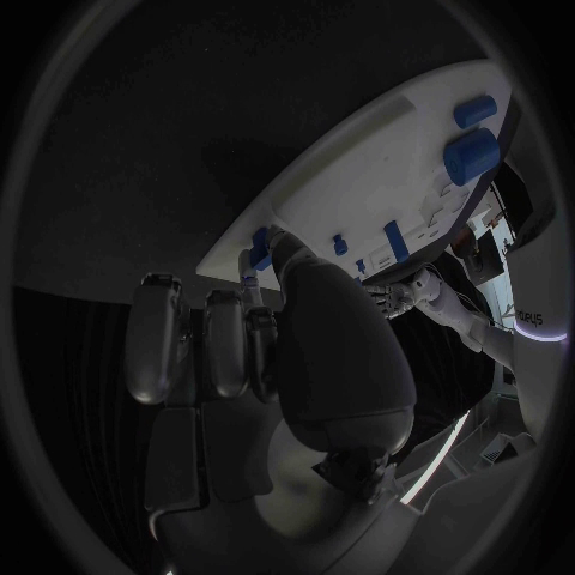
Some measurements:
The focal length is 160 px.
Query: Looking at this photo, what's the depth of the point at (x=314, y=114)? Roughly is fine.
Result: 3 inches
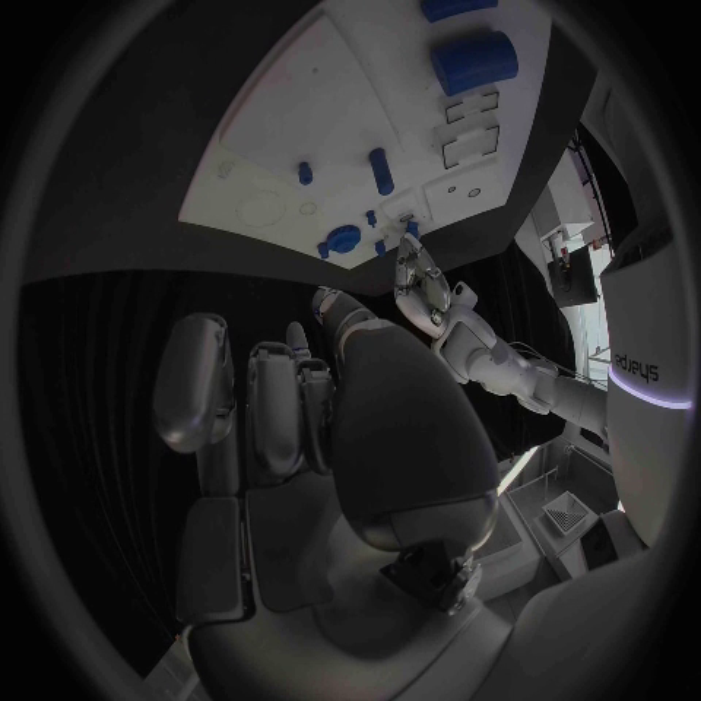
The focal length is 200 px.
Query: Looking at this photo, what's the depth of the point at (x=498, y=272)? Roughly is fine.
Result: 41 inches
